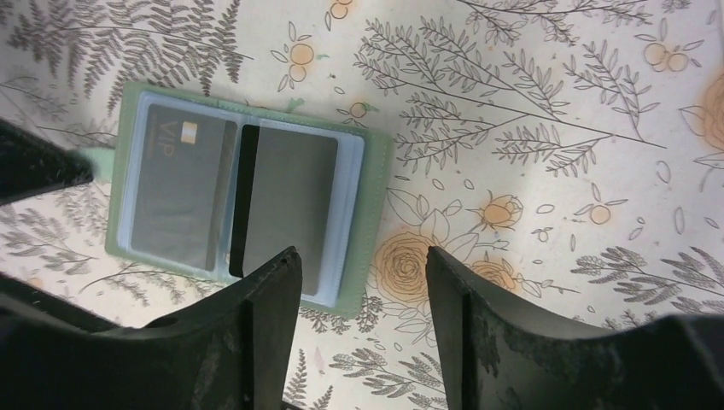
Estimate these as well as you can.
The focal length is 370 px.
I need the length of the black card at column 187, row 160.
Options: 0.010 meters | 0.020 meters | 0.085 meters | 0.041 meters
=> 0.085 meters
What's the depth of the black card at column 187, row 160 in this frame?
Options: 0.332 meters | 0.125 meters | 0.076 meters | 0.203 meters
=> 0.203 meters
